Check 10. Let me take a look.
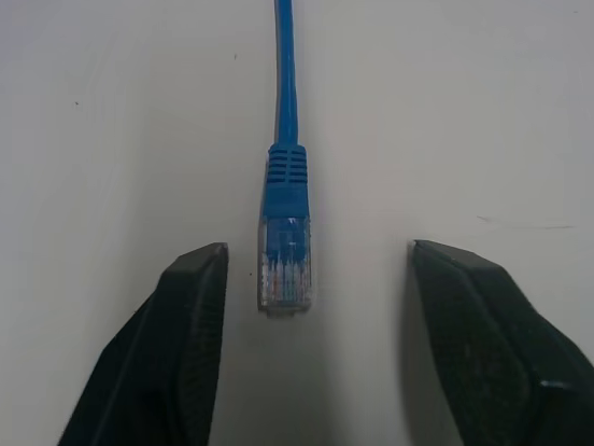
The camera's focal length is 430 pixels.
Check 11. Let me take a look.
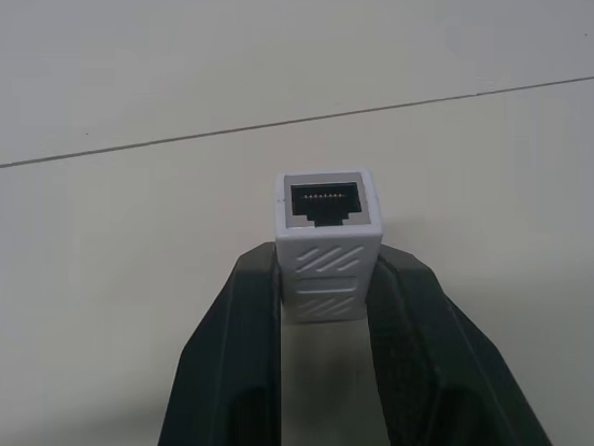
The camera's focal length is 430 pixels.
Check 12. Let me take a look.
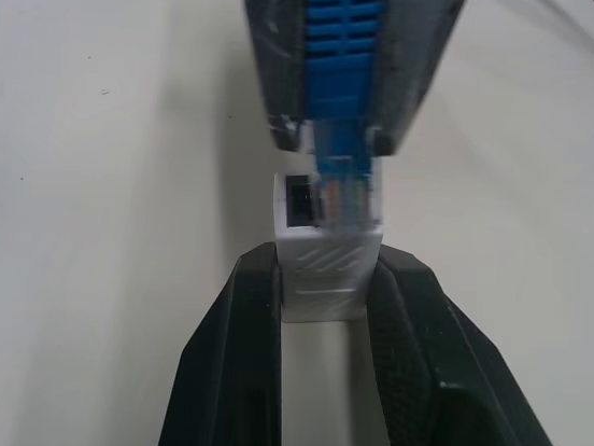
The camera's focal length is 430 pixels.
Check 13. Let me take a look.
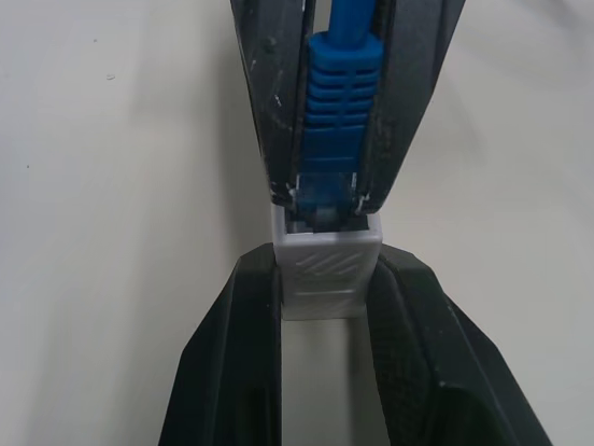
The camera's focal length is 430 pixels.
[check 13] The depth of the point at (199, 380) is 6 cm.
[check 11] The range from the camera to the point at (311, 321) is 10 cm.
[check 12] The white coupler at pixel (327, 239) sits 8 cm from the camera.
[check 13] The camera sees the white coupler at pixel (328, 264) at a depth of 8 cm.
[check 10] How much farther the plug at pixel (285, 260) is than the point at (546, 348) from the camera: 3 cm.
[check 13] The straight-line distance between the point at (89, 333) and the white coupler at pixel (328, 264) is 6 cm.
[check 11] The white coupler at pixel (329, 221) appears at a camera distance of 8 cm.
